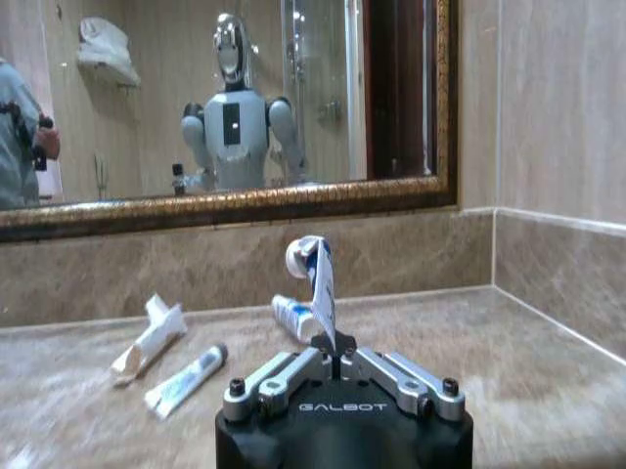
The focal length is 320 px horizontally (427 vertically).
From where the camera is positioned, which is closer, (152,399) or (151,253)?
(152,399)

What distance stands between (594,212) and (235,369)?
0.53 m

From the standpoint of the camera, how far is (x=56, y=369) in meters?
0.48

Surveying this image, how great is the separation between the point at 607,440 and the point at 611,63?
1.146ft

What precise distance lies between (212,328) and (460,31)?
635 millimetres

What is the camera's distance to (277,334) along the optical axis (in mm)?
530

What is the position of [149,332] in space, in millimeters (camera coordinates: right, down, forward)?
(-241, 99, 461)

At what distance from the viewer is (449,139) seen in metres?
0.62

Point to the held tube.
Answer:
[319, 287]

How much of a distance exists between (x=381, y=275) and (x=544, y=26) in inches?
16.39

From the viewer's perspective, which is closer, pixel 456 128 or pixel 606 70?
pixel 606 70

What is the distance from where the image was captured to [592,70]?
43.6 cm

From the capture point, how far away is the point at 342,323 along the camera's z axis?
1.798 feet

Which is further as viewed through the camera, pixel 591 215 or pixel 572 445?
pixel 591 215

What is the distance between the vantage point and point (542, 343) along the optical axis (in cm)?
44.8

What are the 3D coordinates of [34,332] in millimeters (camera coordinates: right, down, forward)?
(-529, 128, 599)

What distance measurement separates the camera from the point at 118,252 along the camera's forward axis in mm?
621

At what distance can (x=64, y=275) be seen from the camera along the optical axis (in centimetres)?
62.0
